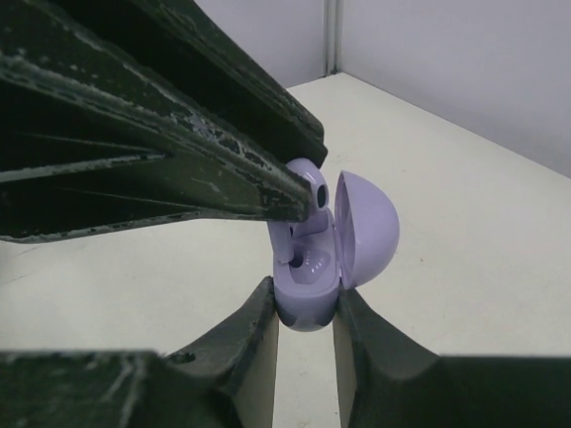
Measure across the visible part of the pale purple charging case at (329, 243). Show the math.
Physical size: about 5.2 cm
Endpoints: (300, 330), (353, 174)
Apparent size = sqrt((353 - 300)^2 + (330 - 174)^2) = 165 px
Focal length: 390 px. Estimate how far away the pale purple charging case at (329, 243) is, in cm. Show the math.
Depth = focal length * physical size / apparent size = 390 * 5.2 / 165 = 12.3 cm
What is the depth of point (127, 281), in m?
0.40
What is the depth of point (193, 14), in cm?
7.9
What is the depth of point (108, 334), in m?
0.35
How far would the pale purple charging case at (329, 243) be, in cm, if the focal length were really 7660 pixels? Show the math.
Depth = focal length * physical size / apparent size = 7660 * 5.2 / 165 = 241.4 cm
